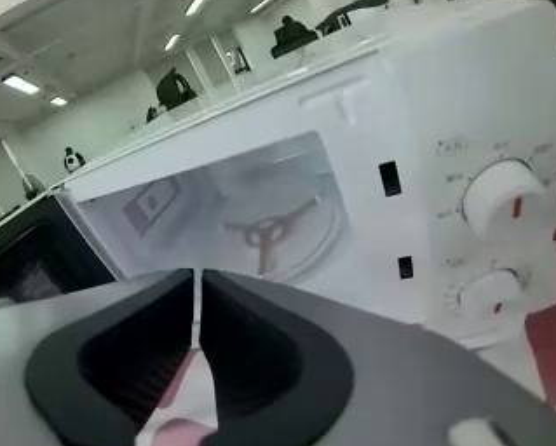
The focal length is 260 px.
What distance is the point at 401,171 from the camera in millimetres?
161

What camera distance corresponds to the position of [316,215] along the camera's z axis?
0.39 m

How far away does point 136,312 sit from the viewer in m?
0.08

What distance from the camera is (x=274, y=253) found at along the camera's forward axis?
0.37 metres

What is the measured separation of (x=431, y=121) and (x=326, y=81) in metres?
0.06

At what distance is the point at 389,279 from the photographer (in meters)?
0.23

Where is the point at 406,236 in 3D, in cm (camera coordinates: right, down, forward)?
(9.2, 1.2, 19.3)

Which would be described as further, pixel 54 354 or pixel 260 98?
pixel 260 98

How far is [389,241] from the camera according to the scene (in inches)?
7.88

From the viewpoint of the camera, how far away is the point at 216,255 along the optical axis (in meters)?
0.41

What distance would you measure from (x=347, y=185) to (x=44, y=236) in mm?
303

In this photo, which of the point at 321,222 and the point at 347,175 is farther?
the point at 321,222

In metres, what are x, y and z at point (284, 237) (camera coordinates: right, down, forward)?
(0.010, 0.021, 0.386)

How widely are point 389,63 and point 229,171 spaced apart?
43.3 centimetres

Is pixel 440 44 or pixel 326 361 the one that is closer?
pixel 326 361

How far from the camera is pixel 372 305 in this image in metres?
0.26

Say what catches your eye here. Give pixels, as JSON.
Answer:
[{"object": "roller ring", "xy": [269, 229]}]

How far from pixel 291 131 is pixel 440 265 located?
0.474ft
